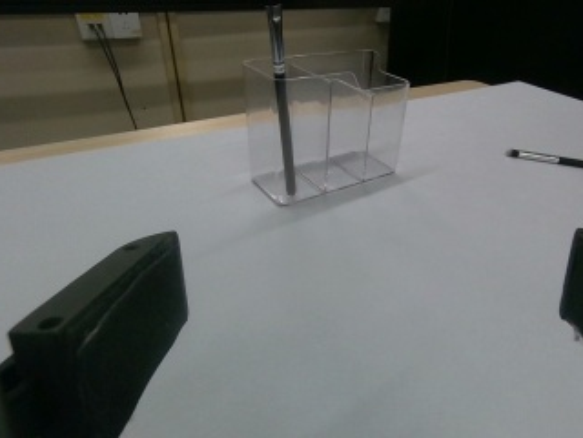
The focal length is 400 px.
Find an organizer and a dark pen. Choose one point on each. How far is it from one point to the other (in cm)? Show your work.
Organizer: at (348, 95), depth ≈ 29.9 cm
Dark pen: at (520, 154), depth ≈ 42.1 cm
Offset across the image ≈ 18.9 cm
Depth offset = 42.1 − 29.9 = 12.2 cm
Straight-line distance = √(offset across the image² + depth offset²) = √(18.9² + 12.2²) = 22.5 cm
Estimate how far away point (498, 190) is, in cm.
35.9
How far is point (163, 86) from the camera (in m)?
1.385
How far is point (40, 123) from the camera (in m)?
1.218
